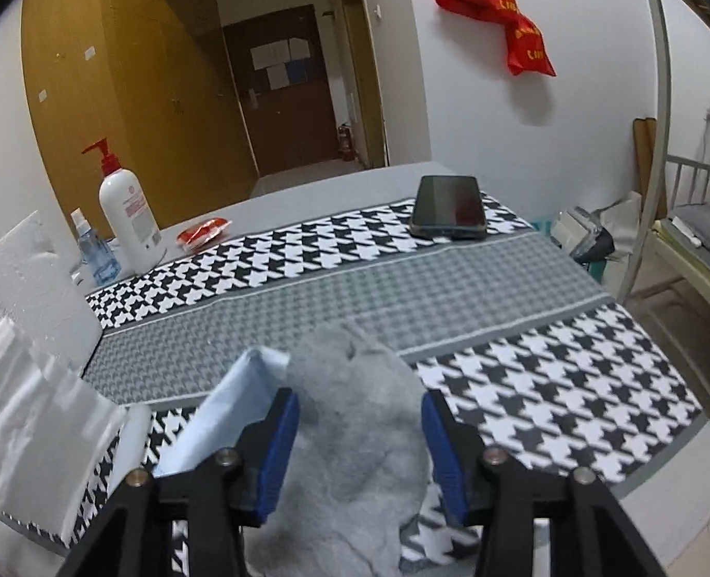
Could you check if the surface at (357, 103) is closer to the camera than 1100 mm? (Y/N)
N.

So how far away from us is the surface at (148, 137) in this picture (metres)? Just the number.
1.225

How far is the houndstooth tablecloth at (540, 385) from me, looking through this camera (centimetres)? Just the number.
15.5

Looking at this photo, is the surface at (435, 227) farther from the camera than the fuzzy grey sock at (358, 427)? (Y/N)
Y.

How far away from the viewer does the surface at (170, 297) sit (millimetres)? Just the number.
303

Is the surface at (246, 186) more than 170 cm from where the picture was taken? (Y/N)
Y.

